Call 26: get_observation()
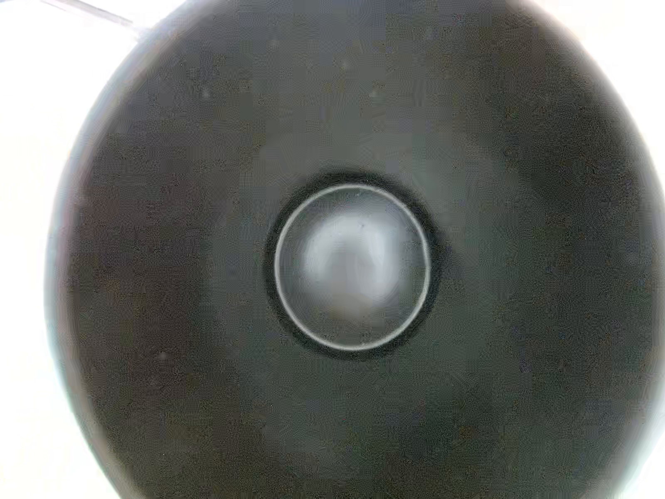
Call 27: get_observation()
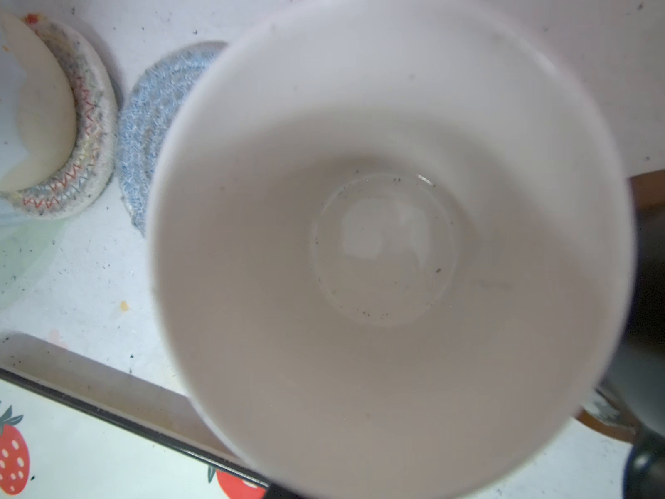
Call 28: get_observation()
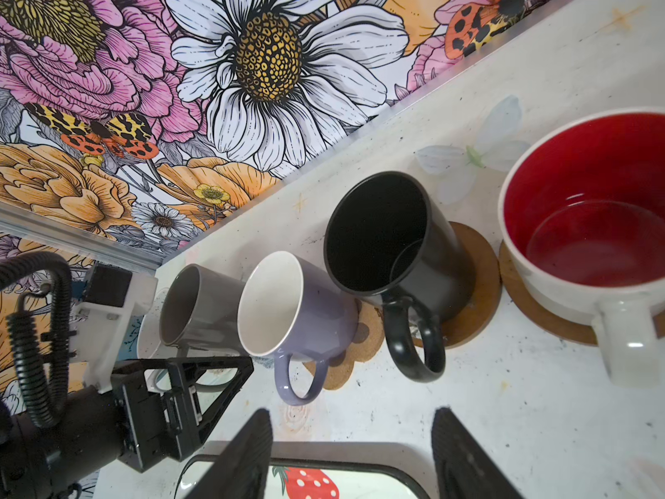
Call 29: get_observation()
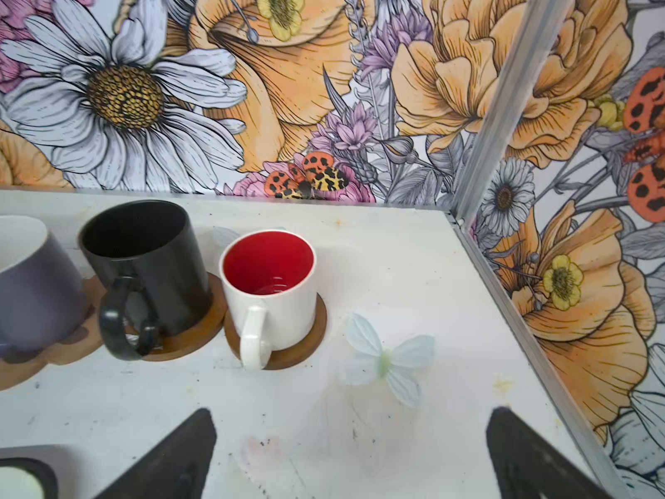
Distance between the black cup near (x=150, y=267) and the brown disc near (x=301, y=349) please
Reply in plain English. distance from the black cup near (x=150, y=267) to the brown disc near (x=301, y=349) is roughly 0.148 m
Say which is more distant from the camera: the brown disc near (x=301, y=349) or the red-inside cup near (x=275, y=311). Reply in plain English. Ranking the brown disc near (x=301, y=349) and the red-inside cup near (x=275, y=311) by depth, the farther comes out as the brown disc.
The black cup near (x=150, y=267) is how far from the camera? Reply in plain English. The scene depth at the black cup near (x=150, y=267) is 0.235 m.
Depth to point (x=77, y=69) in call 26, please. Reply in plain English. From the look of it, point (x=77, y=69) in call 26 is 0.146 m from the camera.
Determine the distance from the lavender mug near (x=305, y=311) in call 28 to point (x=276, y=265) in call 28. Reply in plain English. The estimated distance from point (x=276, y=265) in call 28 to the lavender mug near (x=305, y=311) in call 28 is 0.071 m.
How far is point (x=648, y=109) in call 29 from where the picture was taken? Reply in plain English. Point (x=648, y=109) in call 29 is at a depth of 0.257 m.
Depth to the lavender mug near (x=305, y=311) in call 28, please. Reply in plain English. The lavender mug near (x=305, y=311) in call 28 is at a depth of 0.224 m.
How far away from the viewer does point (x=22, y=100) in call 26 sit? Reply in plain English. The range from the camera to point (x=22, y=100) in call 26 is 0.152 m.
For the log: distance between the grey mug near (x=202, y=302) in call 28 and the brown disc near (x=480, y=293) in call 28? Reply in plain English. The straight-line distance between the grey mug near (x=202, y=302) in call 28 and the brown disc near (x=480, y=293) in call 28 is 0.249 m.
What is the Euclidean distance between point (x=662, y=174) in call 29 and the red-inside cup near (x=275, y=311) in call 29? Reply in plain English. From point (x=662, y=174) in call 29 to the red-inside cup near (x=275, y=311) in call 29 it is 0.372 m.
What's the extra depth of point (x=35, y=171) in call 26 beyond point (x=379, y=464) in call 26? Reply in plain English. The depth of point (x=35, y=171) in call 26 exceeds that of point (x=379, y=464) in call 26 by 0.070 m.
